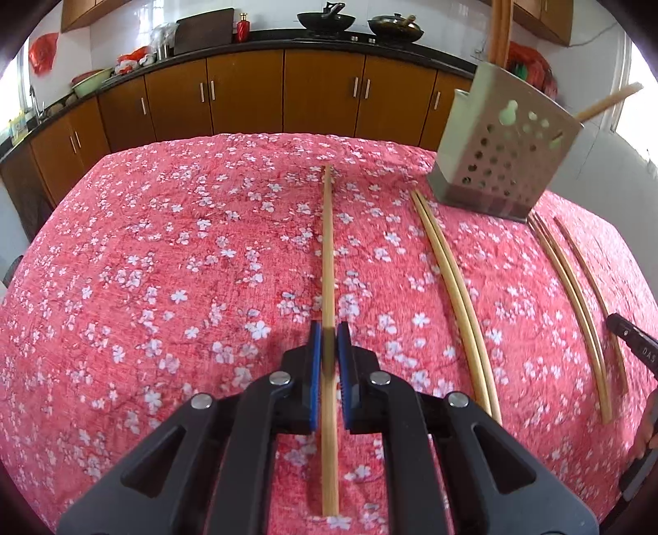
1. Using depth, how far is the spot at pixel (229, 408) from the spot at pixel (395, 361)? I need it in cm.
8.7 cm
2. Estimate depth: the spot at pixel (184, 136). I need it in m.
1.083 m
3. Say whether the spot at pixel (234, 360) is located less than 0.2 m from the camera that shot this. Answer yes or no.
Yes
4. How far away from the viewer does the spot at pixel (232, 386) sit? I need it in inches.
4.2 in
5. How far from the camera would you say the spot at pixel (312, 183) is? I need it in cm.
21.5 cm
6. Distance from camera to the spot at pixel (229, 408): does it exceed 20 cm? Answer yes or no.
No
